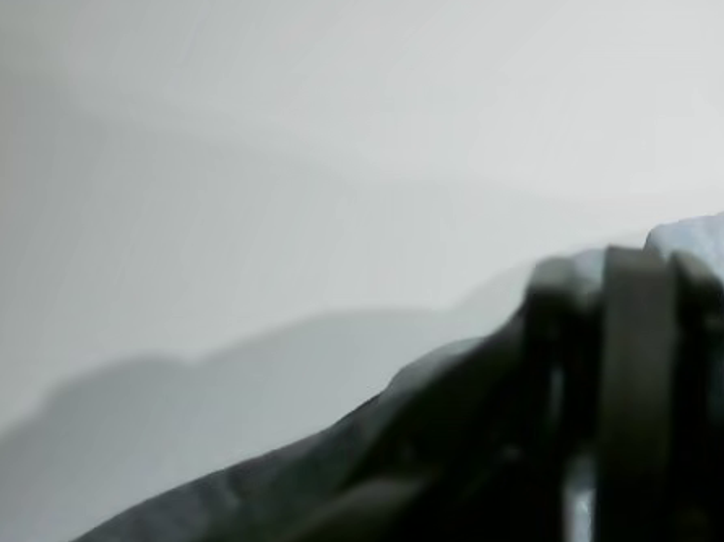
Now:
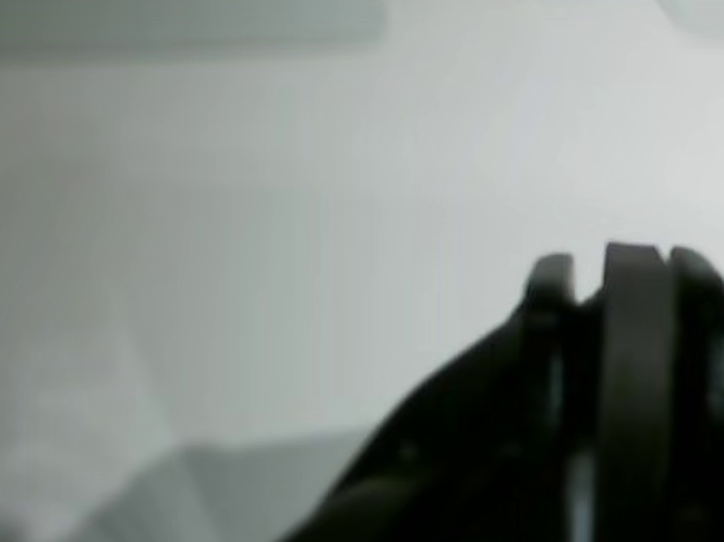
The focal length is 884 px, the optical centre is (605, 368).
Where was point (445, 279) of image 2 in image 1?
[118, 25]
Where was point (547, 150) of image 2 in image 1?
out of view
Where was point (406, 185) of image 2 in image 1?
out of view
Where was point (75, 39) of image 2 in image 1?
out of view
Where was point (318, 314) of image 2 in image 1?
out of view
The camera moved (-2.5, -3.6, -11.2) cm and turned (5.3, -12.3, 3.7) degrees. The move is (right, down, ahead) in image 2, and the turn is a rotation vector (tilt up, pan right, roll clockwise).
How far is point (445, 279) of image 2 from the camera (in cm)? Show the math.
Match in image 1: (118, 25)
Lens distortion: small
With the camera's turn undone = (118, 25) rotated by (-5.3, 12.3, -3.7) degrees = (336, 164)
Disparity in y = 164 - 279 = -115 px
Pixels from centre = 164 - 368 = -204 px
Depth = (focal length * move down - pixels from centre * move ahead) / disparity = (884 * (-3.6) - (-204) * (-11.2)) / (-115) = (-3182.4 - 2284.8) / (-115) = -5467.2 / (-115) = 47.5 cm
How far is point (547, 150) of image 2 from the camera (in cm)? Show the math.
Match in image 1: out of view, so can't triangulate
Depth by eye ~ 53.5 cm
